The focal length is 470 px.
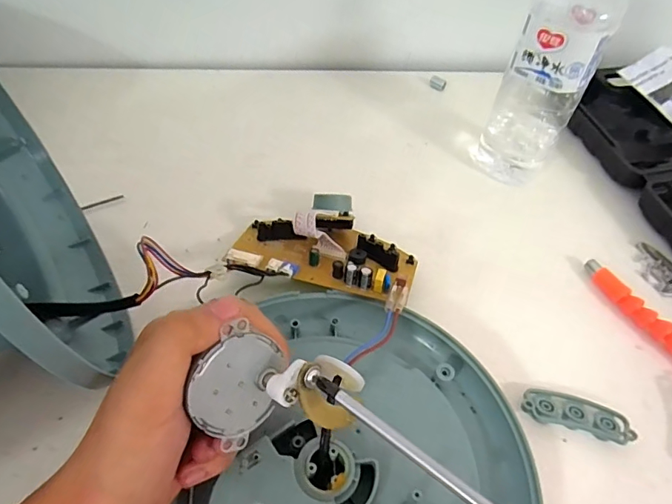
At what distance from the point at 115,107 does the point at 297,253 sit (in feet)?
0.931

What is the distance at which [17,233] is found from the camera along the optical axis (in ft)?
1.081

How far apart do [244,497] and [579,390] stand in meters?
0.242

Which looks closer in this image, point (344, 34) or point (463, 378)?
point (463, 378)

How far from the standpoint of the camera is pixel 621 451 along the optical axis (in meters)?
0.316

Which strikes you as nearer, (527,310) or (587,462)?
(587,462)

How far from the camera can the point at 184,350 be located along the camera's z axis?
19.4 cm

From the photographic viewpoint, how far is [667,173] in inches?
17.45

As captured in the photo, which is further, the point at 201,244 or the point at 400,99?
the point at 400,99

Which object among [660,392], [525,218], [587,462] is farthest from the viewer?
[525,218]

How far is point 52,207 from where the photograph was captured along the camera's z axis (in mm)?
367

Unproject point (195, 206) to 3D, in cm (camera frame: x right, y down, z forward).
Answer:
(-12.6, -4.1, 42.4)

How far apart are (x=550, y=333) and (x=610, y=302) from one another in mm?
59

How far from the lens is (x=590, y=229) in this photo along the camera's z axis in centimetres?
43.6

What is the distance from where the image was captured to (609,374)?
352 millimetres

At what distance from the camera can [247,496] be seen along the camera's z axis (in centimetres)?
25.2

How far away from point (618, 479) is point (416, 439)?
132mm

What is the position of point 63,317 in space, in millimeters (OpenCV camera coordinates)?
(-179, 43, 307)

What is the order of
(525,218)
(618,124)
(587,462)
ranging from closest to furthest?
(587,462) < (525,218) < (618,124)

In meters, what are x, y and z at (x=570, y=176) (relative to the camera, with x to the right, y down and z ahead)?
(0.230, -0.075, 0.471)

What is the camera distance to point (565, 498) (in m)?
0.295

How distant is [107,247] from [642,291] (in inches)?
17.38

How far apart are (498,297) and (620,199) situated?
0.580ft
